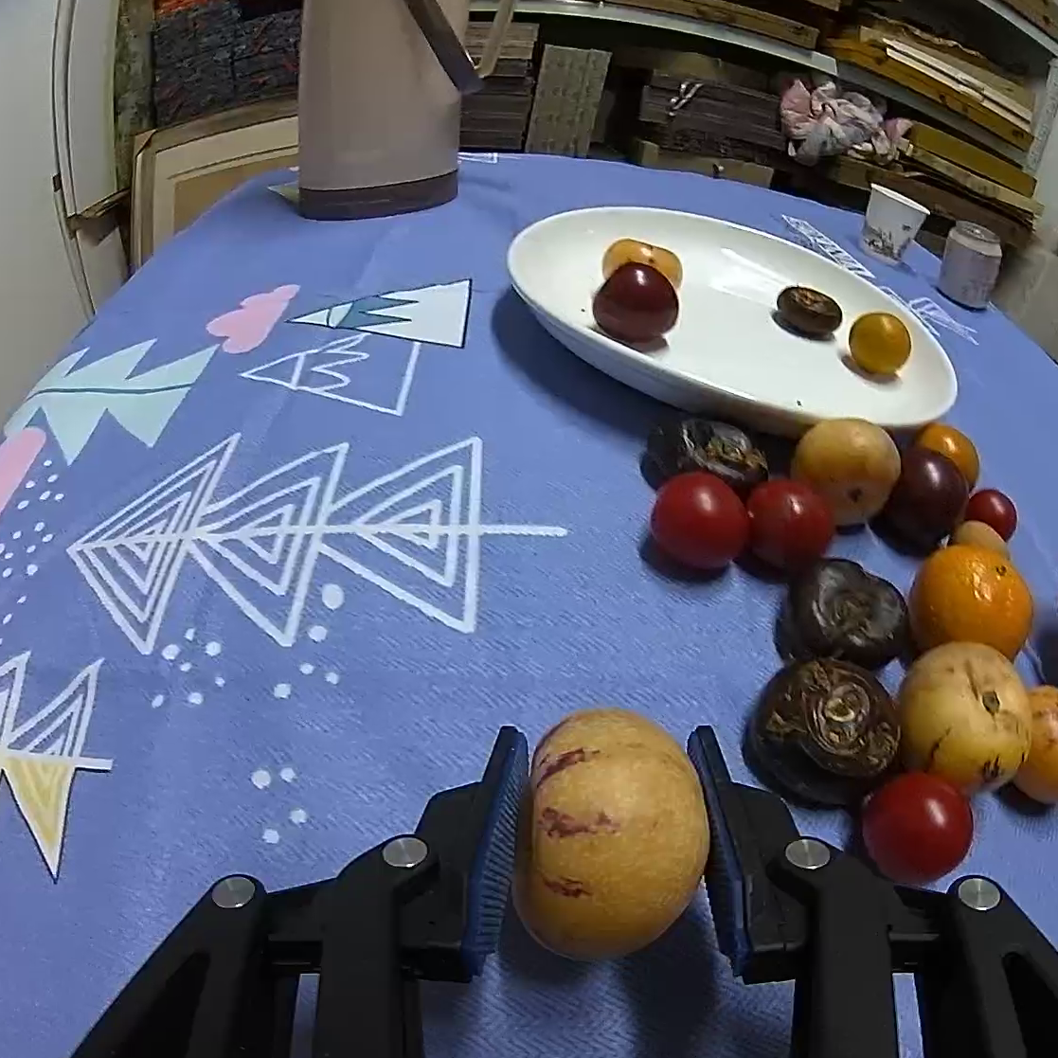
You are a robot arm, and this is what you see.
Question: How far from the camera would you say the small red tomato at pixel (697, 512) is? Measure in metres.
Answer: About 0.176 metres.

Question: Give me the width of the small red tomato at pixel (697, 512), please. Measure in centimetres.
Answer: About 3.1 centimetres.

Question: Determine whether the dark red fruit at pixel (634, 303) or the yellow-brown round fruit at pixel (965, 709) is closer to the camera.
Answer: The yellow-brown round fruit.

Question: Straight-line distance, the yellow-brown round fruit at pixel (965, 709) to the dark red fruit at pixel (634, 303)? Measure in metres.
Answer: About 0.214 metres.

